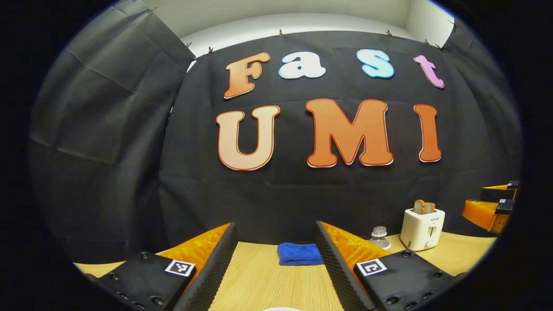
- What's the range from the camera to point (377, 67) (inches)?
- 25.1 in
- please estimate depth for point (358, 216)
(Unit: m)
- 0.597 m
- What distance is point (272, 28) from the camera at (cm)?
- 93.3 cm
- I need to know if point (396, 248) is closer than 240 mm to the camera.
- No
